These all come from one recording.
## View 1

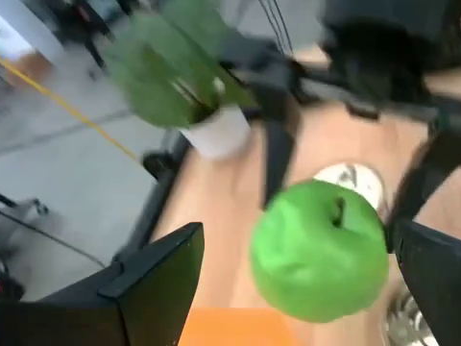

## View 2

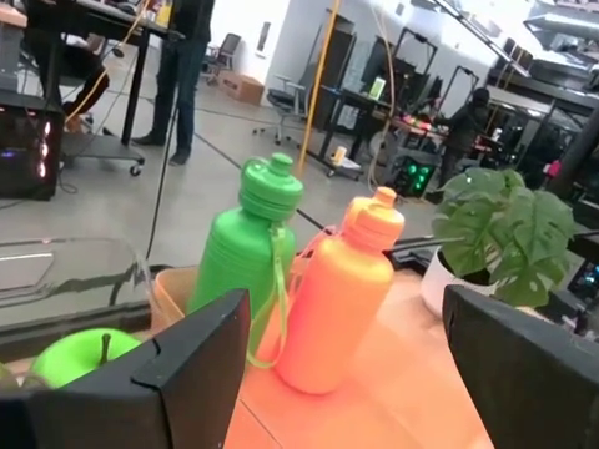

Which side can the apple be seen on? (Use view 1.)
right
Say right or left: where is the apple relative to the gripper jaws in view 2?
left
